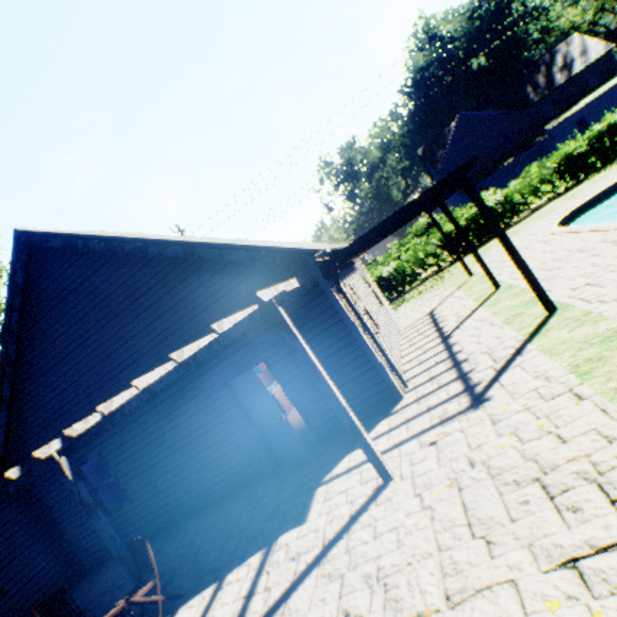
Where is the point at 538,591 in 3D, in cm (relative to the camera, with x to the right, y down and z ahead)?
(166, 209, 349)

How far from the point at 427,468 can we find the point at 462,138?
60735 millimetres

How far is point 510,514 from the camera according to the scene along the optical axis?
14.6 feet

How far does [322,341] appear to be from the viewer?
9.69 m

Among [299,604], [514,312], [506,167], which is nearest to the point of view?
[299,604]

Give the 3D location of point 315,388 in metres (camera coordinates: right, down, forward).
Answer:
(0.09, 1.74, 9.85)

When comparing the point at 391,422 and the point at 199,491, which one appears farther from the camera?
the point at 199,491

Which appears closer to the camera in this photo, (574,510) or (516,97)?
(574,510)

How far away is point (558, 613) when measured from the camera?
3242 mm

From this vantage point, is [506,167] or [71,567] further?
[506,167]

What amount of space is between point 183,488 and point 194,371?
9.88 feet

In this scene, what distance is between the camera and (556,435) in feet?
17.3

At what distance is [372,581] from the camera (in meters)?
4.63

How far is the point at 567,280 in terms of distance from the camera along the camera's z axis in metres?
10.5

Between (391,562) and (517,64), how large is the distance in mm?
77189

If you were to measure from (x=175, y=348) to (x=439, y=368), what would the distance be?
5.76 m

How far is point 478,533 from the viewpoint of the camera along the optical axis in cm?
445

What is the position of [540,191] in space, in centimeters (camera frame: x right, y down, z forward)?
(1174, -588, 2582)

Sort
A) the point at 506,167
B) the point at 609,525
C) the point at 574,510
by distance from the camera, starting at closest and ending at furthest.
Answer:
the point at 609,525 < the point at 574,510 < the point at 506,167

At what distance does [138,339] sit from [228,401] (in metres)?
2.57

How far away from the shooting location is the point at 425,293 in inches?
869

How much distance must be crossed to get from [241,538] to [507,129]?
62.1 metres

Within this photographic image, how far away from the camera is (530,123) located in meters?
58.8
